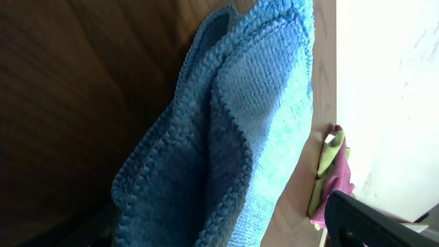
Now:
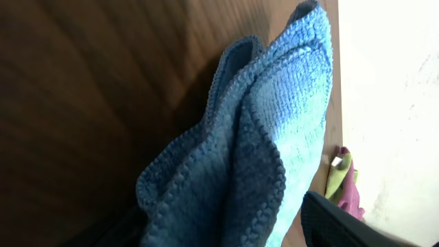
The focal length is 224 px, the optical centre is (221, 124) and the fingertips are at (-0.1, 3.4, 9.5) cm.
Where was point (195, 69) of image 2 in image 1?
[187, 33]
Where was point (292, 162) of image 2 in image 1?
[279, 134]
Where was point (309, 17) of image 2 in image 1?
out of view
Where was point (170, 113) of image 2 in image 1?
[163, 77]
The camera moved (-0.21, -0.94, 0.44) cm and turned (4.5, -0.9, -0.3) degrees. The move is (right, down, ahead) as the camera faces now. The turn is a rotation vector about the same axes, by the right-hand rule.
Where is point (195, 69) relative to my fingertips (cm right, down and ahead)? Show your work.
Match in image 1: (187, 33)
Lens distortion: small
With the camera's turn undone = (187, 33) rotated by (-4.5, 0.9, 0.3) degrees = (192, 53)
Parallax in y = 53 − 69 = -16 px
Pixels from centre = 53 − 124 = -71 px
Depth = (focal length × move down − pixels from centre × move ahead) / parallax = (224 × (-0.94) − (-71) × 0.44) / (-16) = (-210.56 − (-31.24)) / (-16) = -179.32 / (-16) = 11.2 cm
Right of the camera = (x − centre x) × depth / focal length = (195 − 221) × 11.2 / 224 = -1.3 cm
Down from the camera = (y − centre y) × depth / focal length = (69 − 124) × 11.2 / 224 = -2.8 cm
From the fingertips = (right, down, depth) − fingertips = (-1.3, -2.8, 11.2) − (-0.1, 3.4, 9.5) = (-1.2, -6.2, 1.7) cm
Is that point where the fingertips would close? no
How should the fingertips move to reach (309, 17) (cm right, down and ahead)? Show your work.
Match in image 1: out of view, so can't triangulate
Estimated depth ≈ 8.7 cm
Right of the camera = (x − centre x) × depth / focal length = (309 − 221) × 8.7 / 224 = 3.4 cm
Down from the camera = (y − centre y) × depth / focal length = (17 − 124) × 8.7 / 224 = -4.2 cm
From the fingertips = (right, down, depth) − fingertips = (3.4, -4.2, 8.7) − (-0.1, 3.4, 9.5) = (3.5, -7.6, -0.8) cm
Is that point where the fingertips would close? no
